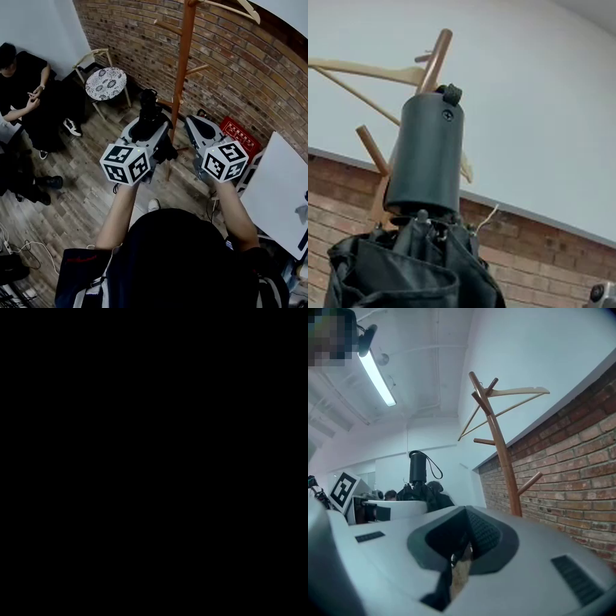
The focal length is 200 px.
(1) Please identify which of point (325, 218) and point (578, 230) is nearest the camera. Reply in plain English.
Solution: It looks like point (325, 218) is nearer.
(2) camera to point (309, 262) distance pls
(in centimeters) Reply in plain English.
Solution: It's 54.3 cm away.
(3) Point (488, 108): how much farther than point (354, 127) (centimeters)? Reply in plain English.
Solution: I'd say 14.9 cm.
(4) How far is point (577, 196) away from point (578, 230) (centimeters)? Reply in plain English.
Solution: Estimated: 12.7 cm.
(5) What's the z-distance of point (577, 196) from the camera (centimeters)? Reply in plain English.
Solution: Maybe 76.8 cm.
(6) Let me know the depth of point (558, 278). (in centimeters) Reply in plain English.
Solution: Maybe 75.7 cm.
